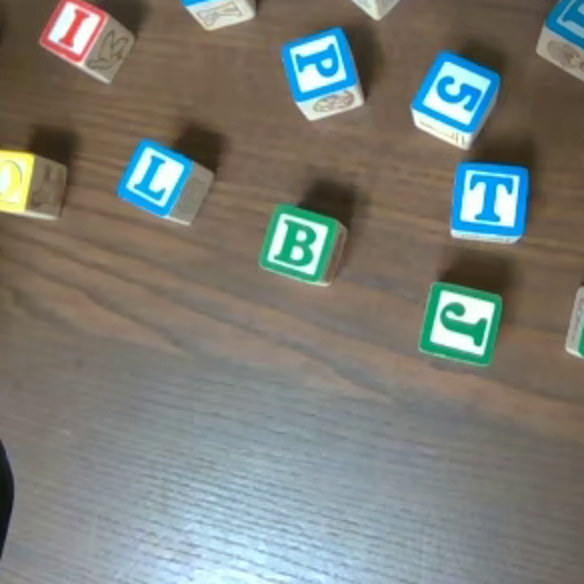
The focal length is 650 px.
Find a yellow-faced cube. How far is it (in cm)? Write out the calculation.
Pixel: (23, 177)
Edge pixels: (17, 212), (27, 153)
Apparent size = √((27 − 17)² + (212 − 153)²) = 60 px
Physical size ≈ 3.0 cm
Depth = focal length × physical size ÷ apparent size = 650 × 3.0 ÷ 60 = 32.5 cm
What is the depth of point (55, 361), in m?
0.339
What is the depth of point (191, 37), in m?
0.348
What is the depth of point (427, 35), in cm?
32.2
